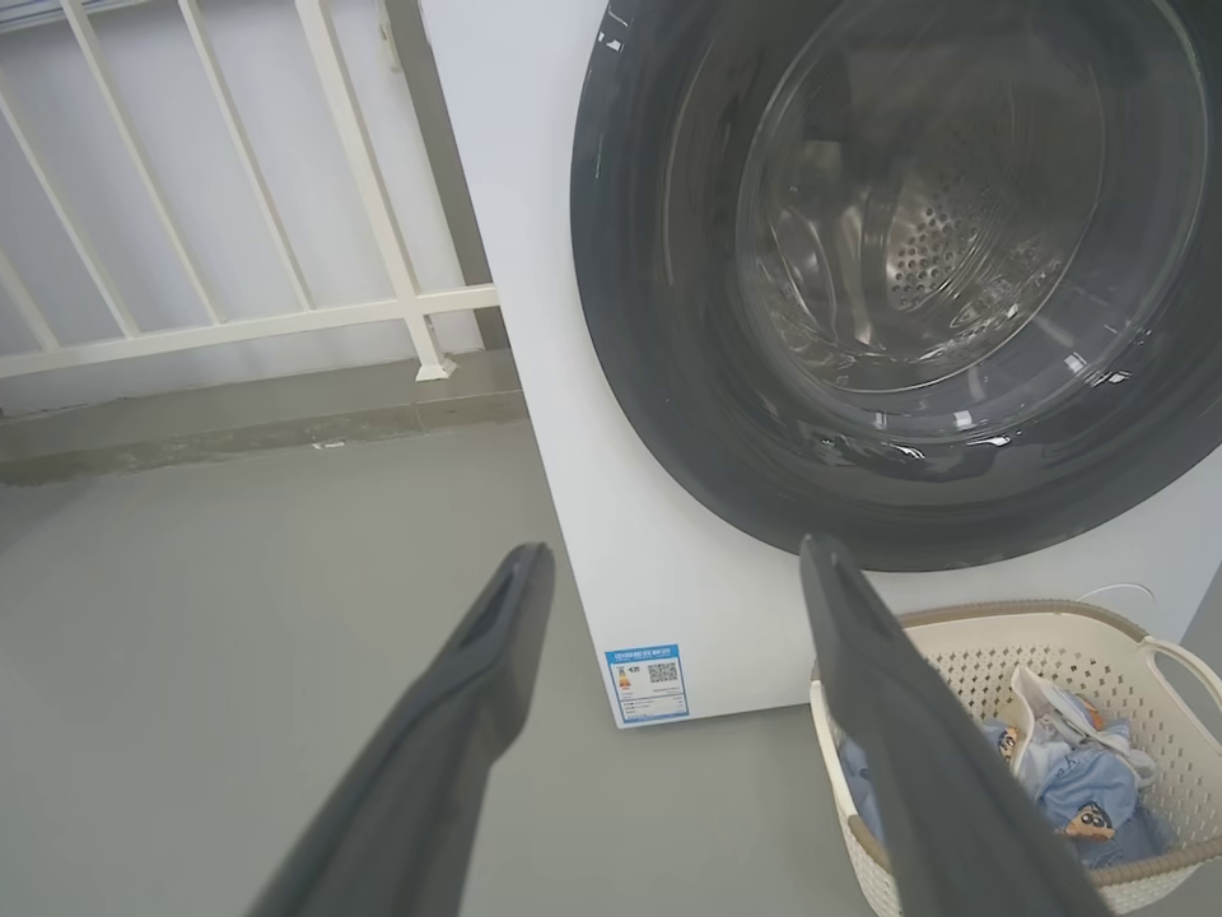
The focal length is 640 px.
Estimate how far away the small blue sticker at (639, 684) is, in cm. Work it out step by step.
Physical size ≈ 6.3 cm
Edges: (614, 689), (682, 678)
Apparent size = √((682 − 614)² + (689 − 678)²) = 69 px
Depth = focal length × physical size / apparent size = 640 × 6.3 / 69 = 58.4 cm
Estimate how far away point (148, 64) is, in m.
0.865
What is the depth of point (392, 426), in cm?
110.4
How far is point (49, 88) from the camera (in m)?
0.850
